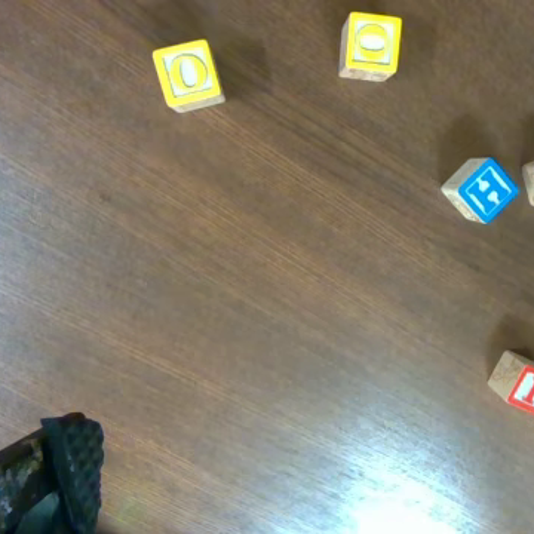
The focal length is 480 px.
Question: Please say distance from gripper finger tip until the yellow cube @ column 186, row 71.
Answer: Approx. 233 millimeters.

